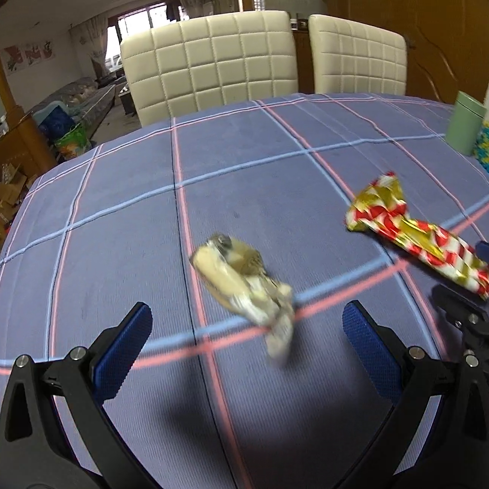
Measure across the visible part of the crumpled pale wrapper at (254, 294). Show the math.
True size ~ 7.0 cm
Endpoints: (205, 241), (292, 336)
Size in the image = sqrt((292 - 205)**2 + (336 - 241)**2) = 129 px
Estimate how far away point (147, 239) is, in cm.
20.0
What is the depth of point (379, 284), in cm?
15.4
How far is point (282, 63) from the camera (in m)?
0.434
